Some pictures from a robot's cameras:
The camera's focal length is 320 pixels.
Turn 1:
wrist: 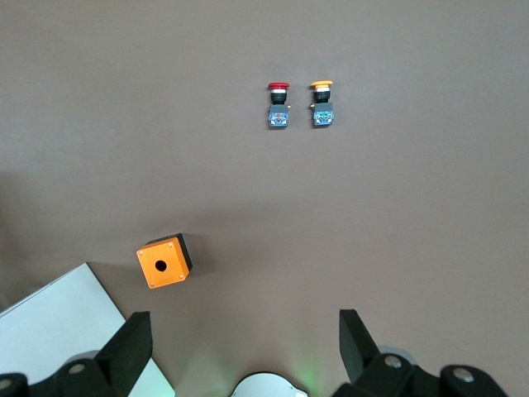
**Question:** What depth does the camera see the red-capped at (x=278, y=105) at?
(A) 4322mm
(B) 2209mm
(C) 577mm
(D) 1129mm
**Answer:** (C)

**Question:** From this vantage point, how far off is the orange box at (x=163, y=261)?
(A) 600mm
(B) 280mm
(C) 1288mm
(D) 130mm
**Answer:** (A)

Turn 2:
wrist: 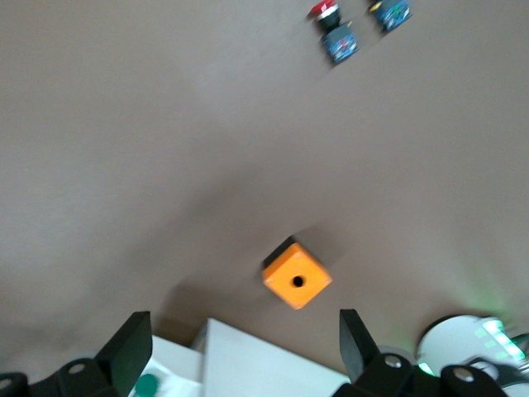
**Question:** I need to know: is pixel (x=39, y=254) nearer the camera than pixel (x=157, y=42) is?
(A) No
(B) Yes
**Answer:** (A)

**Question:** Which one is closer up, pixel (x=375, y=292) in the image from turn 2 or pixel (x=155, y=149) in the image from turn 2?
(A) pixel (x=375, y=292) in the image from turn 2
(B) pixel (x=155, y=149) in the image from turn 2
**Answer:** (B)

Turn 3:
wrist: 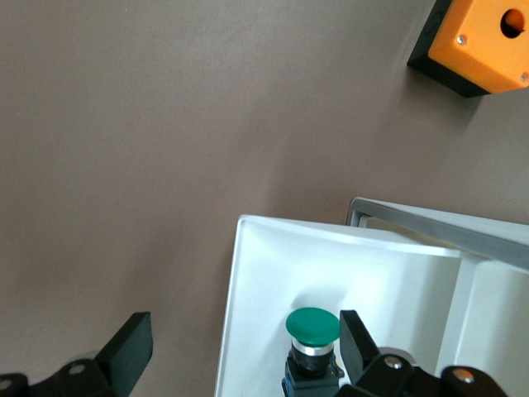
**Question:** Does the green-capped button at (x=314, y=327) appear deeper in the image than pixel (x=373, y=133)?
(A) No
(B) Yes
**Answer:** (A)

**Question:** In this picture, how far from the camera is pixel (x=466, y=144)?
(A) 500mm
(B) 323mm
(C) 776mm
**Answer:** (B)

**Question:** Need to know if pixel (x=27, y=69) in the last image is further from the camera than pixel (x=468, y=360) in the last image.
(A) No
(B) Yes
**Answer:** (B)

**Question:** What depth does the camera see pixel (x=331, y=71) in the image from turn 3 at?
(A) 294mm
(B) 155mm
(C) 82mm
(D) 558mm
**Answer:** (A)

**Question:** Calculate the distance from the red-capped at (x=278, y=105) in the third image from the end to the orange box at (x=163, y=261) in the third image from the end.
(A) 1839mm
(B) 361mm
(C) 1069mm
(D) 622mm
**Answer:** (B)

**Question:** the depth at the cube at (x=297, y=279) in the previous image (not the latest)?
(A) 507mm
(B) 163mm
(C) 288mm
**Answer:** (A)

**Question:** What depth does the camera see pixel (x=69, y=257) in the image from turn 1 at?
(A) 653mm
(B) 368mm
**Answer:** (A)

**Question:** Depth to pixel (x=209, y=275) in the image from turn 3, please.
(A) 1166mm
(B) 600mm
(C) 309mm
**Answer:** (C)

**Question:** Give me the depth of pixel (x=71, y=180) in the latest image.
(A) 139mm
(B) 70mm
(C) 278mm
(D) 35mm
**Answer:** (C)

